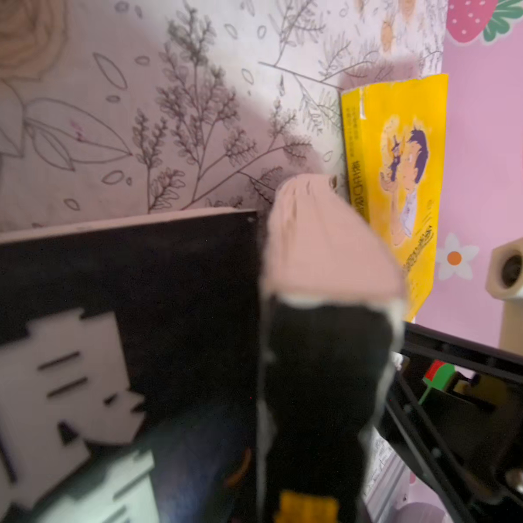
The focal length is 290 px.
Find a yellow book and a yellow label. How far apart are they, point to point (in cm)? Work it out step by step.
Yellow book: at (394, 113), depth ≈ 19.6 cm
Yellow label: at (298, 502), depth ≈ 6.4 cm
Offset across the image ≈ 15.9 cm
Depth offset = 19.6 - 6.4 = 13.2 cm
Distance = √(offset across the image² + depth offset²) = √(15.9² + 13.2²) = 20.7 cm
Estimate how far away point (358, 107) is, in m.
0.167
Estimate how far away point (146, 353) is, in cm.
8.8
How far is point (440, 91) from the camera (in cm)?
25.1
